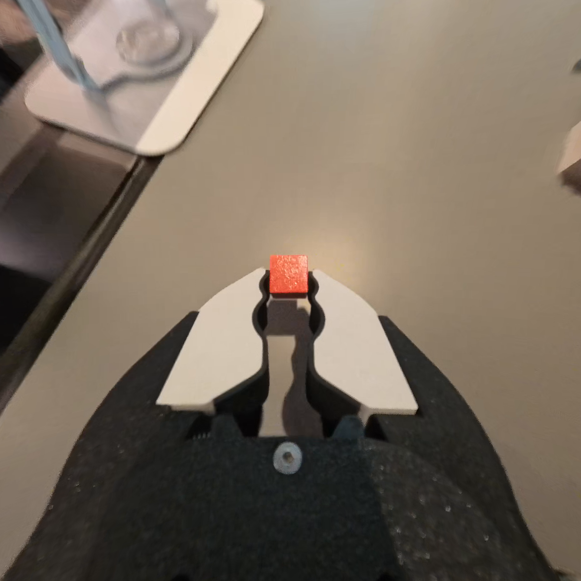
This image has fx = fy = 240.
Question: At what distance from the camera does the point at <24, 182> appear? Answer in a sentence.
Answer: The estimated depth of the point at <24, 182> from the camera is 210 mm.

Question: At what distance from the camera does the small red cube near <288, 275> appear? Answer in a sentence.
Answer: The estimated depth of the small red cube near <288, 275> from the camera is 126 mm.

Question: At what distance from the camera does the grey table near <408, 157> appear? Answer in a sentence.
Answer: The estimated depth of the grey table near <408, 157> from the camera is 215 mm.

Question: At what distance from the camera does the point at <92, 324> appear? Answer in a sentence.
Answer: The estimated depth of the point at <92, 324> from the camera is 178 mm.

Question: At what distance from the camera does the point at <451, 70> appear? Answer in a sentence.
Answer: The estimated depth of the point at <451, 70> from the camera is 243 mm.

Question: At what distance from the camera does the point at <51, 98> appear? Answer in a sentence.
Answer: The estimated depth of the point at <51, 98> from the camera is 231 mm.

